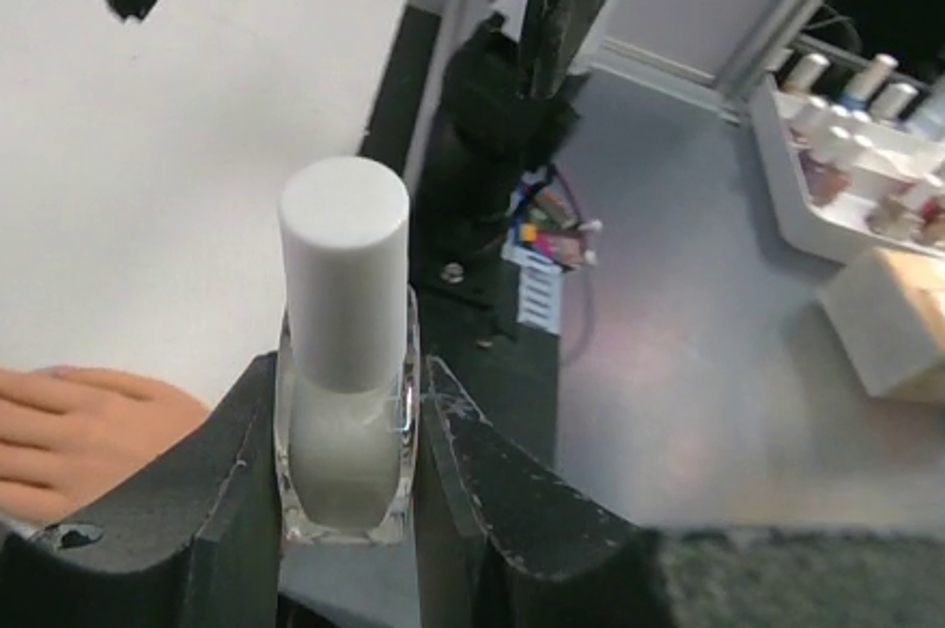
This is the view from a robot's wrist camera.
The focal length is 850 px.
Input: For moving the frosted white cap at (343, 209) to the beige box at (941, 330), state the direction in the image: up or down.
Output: down
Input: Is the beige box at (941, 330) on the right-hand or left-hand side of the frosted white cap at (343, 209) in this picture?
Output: right
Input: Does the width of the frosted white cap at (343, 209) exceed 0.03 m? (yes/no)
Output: no
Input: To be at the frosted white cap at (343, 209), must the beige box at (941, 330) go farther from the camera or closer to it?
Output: closer
